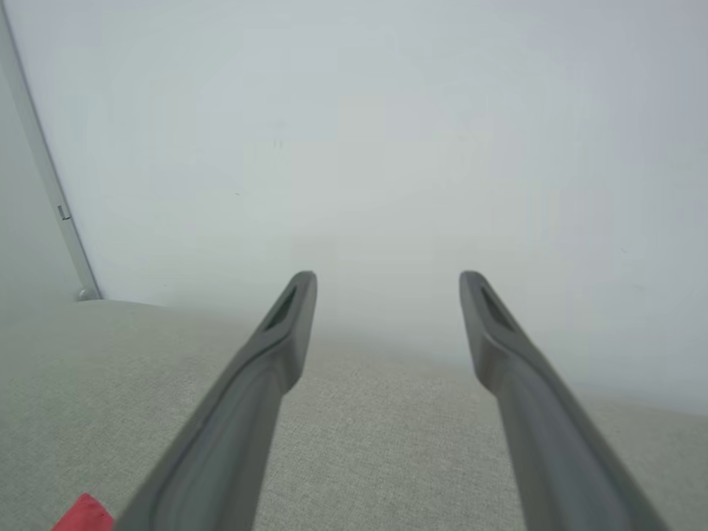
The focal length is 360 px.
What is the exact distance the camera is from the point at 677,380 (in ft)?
1.539

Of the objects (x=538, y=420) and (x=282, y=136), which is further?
(x=282, y=136)

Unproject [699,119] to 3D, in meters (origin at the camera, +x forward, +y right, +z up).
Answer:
(0.367, 0.394, 0.168)

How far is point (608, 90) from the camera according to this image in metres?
0.396

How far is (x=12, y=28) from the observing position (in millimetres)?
821

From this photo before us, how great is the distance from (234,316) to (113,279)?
0.416 metres

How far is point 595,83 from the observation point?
400mm

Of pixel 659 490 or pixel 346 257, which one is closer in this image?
pixel 659 490

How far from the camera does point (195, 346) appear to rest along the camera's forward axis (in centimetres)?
51.2

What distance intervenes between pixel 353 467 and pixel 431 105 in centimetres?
44.8

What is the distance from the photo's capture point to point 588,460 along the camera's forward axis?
2.14 inches

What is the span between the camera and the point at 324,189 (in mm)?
612

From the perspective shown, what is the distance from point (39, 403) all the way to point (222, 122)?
490 millimetres

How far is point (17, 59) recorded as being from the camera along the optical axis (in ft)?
2.716

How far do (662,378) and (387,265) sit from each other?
44.1 centimetres

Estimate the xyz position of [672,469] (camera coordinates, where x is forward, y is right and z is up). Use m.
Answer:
(0.281, 0.274, -0.177)

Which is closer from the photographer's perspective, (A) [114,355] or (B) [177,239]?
(A) [114,355]
